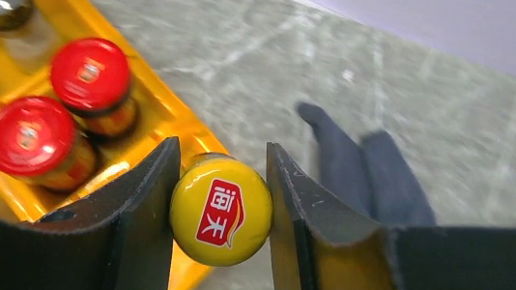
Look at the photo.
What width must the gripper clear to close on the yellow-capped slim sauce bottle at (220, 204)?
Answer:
That'd be about 3.2 centimetres.
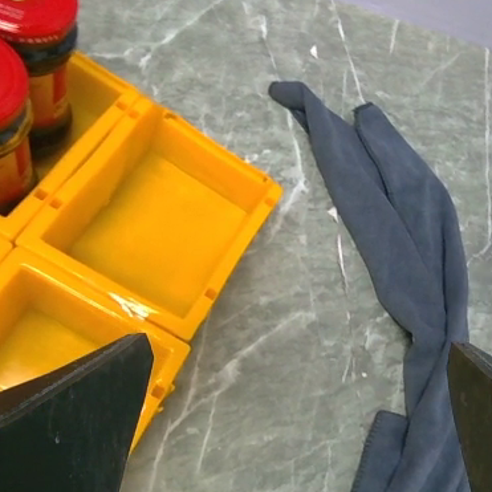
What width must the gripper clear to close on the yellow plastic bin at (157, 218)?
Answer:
That'd be about 11.8 centimetres.
